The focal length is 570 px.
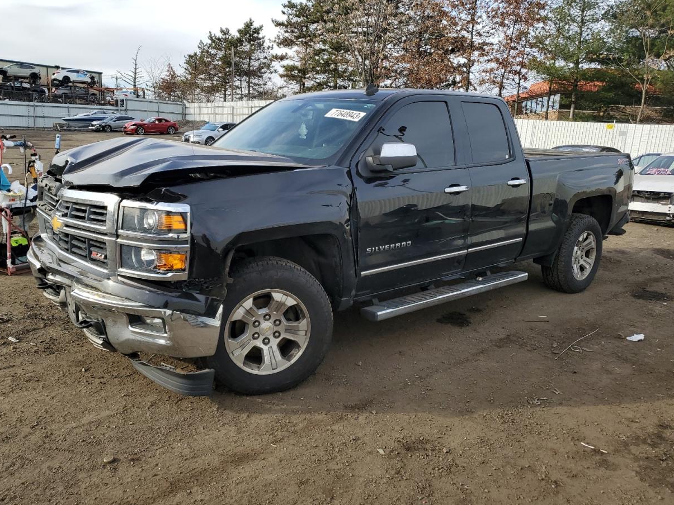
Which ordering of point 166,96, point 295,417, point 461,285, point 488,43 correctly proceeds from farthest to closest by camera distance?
1. point 166,96
2. point 488,43
3. point 461,285
4. point 295,417

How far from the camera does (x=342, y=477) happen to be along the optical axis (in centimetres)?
288

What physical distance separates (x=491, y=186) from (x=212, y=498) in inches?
133

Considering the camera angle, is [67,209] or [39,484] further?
[67,209]

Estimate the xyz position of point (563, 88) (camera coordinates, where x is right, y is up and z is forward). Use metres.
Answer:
(14.16, 10.26, 35.34)

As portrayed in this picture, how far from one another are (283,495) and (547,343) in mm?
2978

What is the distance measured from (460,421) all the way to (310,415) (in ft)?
3.00

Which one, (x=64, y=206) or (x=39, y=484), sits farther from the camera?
(x=64, y=206)

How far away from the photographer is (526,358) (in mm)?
4496

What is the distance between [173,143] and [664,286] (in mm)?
5951

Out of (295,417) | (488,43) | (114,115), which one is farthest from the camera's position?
(114,115)

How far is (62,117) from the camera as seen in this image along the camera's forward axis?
4113 cm

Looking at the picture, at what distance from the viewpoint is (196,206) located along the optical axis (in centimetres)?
313

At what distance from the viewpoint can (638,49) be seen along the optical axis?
34.5m

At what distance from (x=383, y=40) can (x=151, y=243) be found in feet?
84.4

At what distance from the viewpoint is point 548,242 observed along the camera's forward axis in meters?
5.70

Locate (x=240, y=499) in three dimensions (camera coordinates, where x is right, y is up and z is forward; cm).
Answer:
(-45, -117, 268)

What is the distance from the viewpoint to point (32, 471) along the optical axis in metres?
2.83

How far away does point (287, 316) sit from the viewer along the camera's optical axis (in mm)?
3649

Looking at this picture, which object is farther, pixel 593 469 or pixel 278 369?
pixel 278 369

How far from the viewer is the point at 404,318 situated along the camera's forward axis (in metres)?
5.33

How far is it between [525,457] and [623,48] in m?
37.6

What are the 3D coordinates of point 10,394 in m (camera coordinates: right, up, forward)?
(-2.06, -0.90, 3.56)
